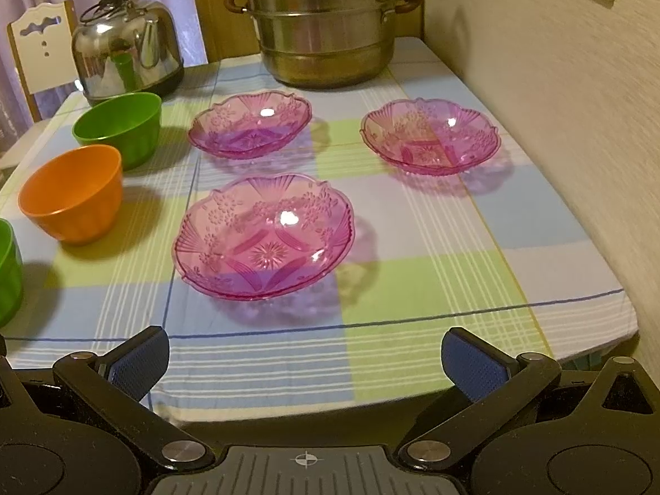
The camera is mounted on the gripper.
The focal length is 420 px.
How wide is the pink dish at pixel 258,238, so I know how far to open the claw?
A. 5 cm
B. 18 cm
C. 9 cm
B

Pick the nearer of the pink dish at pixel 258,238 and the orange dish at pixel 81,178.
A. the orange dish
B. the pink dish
B

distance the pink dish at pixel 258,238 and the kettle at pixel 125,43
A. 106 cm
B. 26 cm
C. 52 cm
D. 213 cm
C

